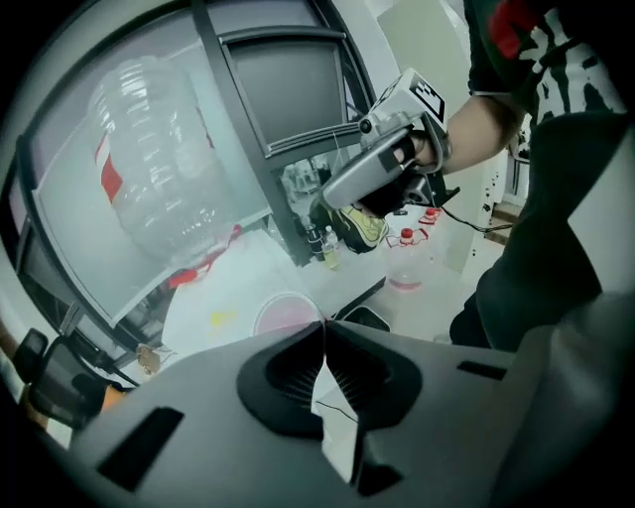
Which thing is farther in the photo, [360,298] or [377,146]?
[360,298]

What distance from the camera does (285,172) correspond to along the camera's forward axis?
81.9cm

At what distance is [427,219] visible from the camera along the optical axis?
0.82m

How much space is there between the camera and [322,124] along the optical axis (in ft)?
2.77

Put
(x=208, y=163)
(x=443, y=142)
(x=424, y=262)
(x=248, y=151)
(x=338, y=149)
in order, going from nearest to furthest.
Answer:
(x=443, y=142), (x=208, y=163), (x=248, y=151), (x=424, y=262), (x=338, y=149)

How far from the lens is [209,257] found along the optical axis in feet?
0.87

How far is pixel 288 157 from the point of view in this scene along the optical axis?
72.8 centimetres

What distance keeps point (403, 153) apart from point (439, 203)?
3.22 inches

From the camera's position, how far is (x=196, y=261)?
24.3 centimetres

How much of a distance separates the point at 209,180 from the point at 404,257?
85.0cm

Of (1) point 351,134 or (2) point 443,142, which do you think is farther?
(1) point 351,134

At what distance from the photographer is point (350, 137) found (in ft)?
2.74

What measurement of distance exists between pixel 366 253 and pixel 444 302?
2.089 feet

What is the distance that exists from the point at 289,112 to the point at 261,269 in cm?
100.5

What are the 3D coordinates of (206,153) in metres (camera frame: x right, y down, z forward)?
(-0.205, -0.178, 0.206)

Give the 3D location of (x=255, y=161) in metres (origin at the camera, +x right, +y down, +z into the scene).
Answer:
(-0.317, -0.445, 0.645)

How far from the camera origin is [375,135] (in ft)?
0.48
